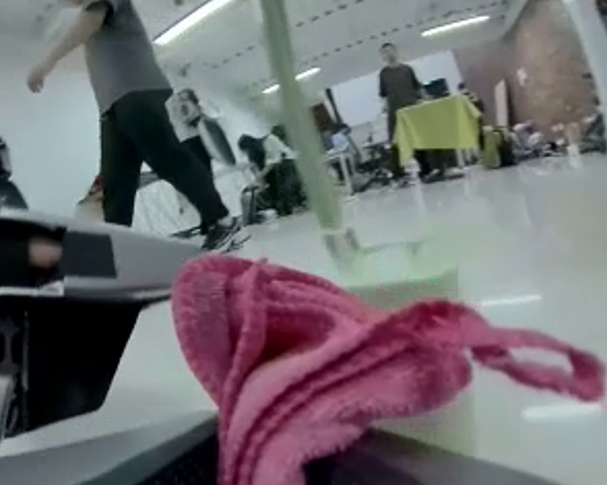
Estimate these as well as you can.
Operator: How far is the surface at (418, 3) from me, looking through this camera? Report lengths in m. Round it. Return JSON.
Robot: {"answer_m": 4.45}
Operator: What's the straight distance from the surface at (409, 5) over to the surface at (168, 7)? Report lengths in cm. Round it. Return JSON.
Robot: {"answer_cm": 381}
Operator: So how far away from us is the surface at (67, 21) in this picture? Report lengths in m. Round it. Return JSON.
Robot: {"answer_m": 2.47}
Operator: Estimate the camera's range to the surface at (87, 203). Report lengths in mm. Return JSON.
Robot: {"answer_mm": 2775}
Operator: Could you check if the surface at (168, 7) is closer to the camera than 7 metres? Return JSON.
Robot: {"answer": true}
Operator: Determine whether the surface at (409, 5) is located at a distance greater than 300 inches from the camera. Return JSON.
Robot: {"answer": false}
